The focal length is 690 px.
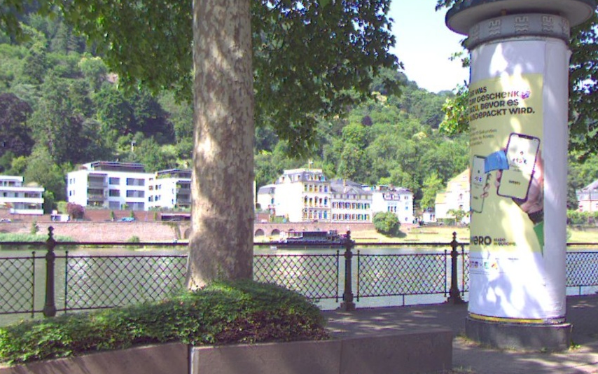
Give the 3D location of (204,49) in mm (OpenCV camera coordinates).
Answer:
(-926, -1289, 6726)

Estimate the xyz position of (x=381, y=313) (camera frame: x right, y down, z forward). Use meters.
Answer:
(1.27, 1.88, 10.70)

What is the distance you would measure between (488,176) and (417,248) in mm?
4046

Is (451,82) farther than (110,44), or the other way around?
(451,82)

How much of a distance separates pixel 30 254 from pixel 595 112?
14.2 meters

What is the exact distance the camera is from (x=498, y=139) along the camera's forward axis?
8872mm

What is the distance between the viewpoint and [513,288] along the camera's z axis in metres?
8.72

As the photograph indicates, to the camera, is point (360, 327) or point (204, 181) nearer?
point (204, 181)

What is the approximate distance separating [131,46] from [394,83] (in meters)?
5.61

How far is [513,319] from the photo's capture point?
8.66 metres

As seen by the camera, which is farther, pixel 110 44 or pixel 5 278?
pixel 110 44

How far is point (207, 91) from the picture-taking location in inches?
265

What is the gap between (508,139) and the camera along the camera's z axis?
883cm

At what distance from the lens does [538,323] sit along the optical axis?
8.67 metres

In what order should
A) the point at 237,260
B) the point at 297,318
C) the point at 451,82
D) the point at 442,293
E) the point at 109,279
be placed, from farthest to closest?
the point at 451,82 > the point at 442,293 > the point at 109,279 > the point at 237,260 > the point at 297,318

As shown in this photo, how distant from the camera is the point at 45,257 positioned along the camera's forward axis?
8994 millimetres

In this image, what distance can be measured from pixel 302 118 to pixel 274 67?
1.89m

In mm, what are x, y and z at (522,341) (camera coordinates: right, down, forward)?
(2751, 1836, 8635)

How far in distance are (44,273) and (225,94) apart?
13.1 feet

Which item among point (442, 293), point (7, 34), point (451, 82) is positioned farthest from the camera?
point (451, 82)

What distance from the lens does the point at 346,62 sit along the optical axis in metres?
14.4

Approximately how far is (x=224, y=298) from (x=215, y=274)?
588 millimetres

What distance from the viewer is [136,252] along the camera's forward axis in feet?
31.7
